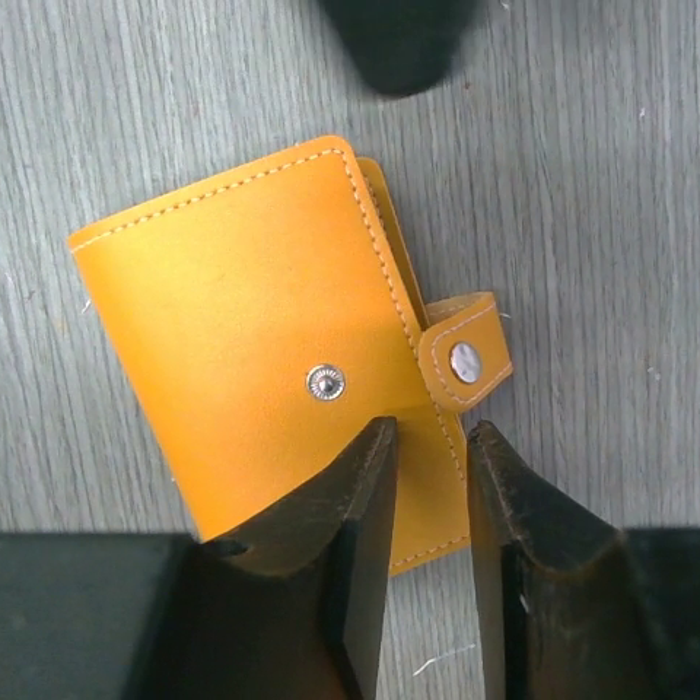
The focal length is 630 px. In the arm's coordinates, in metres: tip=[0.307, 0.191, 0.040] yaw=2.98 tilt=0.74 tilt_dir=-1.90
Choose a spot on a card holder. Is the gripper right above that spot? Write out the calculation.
Card holder: pixel (282, 341)
Spot straight below the gripper: (427, 434)
Offset right in the image ≈ -0.032 m
Offset up in the image ≈ 0.023 m
Image right, in the arm's axes = (cos(yaw), sin(yaw)) = (cos(2.98), sin(2.98)) = (-0.987, 0.161)
Image up, in the arm's axes = (-sin(yaw), cos(yaw)) = (-0.161, -0.987)
Move = offset right · image right + offset up · image up = -0.032 · (-0.987, 0.161) + 0.023 · (-0.161, -0.987) = (0.028, -0.028) m
Goal = tip + move = (0.307, 0.191) + (0.028, -0.028) = (0.335, 0.163) m
Length of the move = √(0.028² + (-0.028)²) = 0.040 m
Lined up (within 0.02 m)? 0.040 ≥ 0.02, so no
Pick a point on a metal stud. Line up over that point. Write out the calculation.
Metal stud: pixel (325, 379)
Spot straight below the gripper: (427, 434)
Offset right in the image ≈ -0.022 m
Offset up in the image ≈ 0.014 m
Image right, in the arm's axes = (cos(yaw), sin(yaw)) = (cos(2.98), sin(2.98)) = (-0.987, 0.161)
Image up, in the arm's axes = (-sin(yaw), cos(yaw)) = (-0.161, -0.987)
Move = offset right · image right + offset up · image up = -0.022 · (-0.987, 0.161) + 0.014 · (-0.161, -0.987) = (0.019, -0.017) m
Goal = tip + move = (0.307, 0.191) + (0.019, -0.017) = (0.326, 0.174) m
Length of the move = √(0.019² + (-0.017)²) = 0.025 m
Lined up before moving (within 0.02 m)? 0.025 ≥ 0.02, so no
